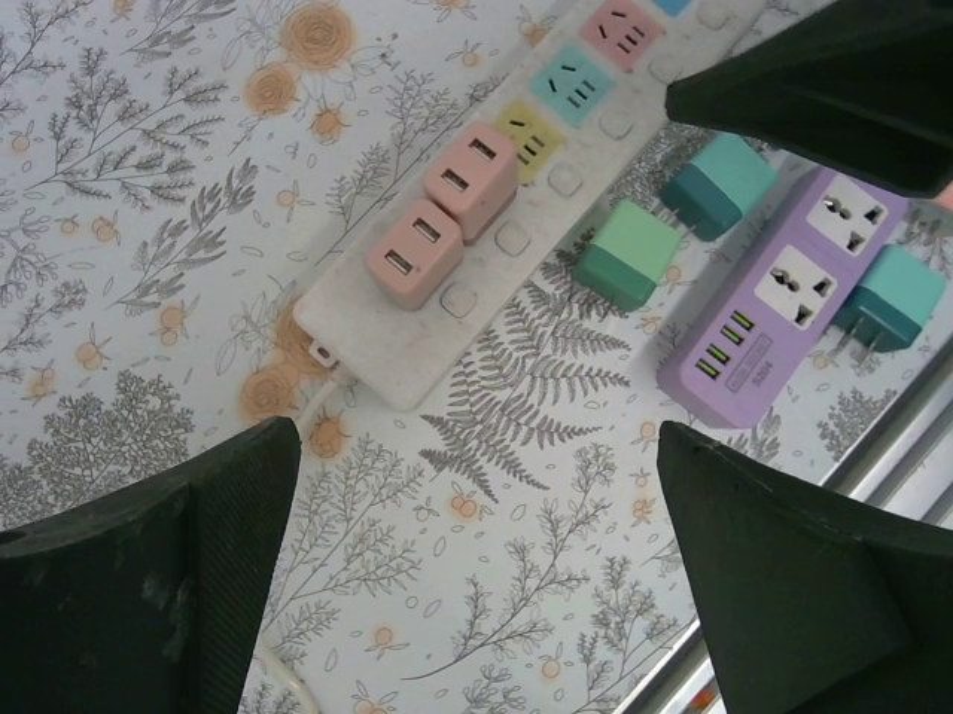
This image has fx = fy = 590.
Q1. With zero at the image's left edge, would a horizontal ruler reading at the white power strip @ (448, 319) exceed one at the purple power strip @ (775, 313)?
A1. no

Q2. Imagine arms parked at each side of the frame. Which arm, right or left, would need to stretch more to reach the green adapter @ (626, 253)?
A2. left

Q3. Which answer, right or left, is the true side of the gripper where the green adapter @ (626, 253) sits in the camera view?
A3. right

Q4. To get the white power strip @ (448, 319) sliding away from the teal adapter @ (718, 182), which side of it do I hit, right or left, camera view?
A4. right

